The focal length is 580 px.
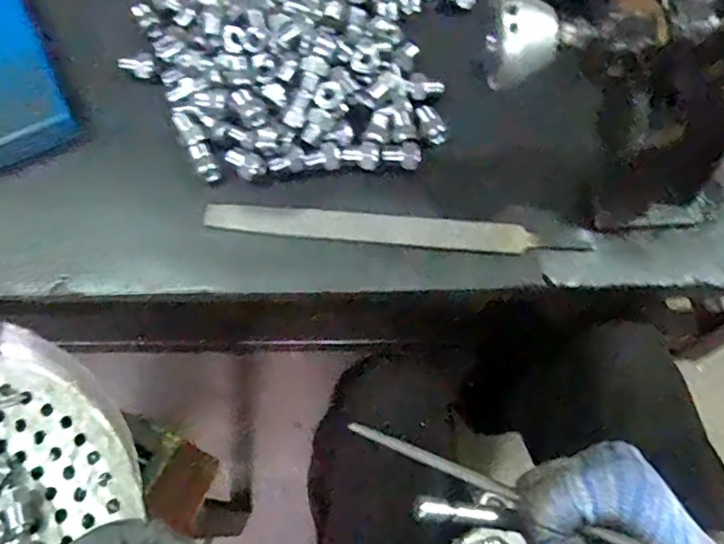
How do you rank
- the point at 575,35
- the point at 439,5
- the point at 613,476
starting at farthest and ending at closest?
the point at 439,5
the point at 575,35
the point at 613,476

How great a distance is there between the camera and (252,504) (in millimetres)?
926

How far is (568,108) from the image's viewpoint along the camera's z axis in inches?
18.42

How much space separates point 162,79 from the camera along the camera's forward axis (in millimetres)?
520

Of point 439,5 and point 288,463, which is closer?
point 439,5

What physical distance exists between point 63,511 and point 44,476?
32mm

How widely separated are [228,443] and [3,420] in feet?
1.702

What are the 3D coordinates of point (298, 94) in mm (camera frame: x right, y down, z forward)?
(-52, -143, 472)

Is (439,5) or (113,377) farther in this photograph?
(113,377)

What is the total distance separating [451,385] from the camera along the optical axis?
0.618 meters

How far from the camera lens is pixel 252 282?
1.495ft

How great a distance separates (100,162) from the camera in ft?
1.643

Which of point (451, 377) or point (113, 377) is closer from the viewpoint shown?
point (451, 377)

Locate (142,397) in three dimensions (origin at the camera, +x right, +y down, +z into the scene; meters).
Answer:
(-0.352, 0.202, 0.936)

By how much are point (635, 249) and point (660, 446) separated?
18.9 cm

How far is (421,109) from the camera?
1.616 ft

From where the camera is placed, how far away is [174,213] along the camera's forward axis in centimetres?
47.9

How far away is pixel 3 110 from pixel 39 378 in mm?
232

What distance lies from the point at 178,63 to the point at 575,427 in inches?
19.44

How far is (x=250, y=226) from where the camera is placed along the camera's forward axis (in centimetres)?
47.0

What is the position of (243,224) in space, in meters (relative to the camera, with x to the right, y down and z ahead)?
(-0.096, -0.038, 0.471)

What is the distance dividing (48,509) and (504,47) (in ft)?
1.470

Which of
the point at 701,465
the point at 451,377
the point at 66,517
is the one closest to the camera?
the point at 66,517
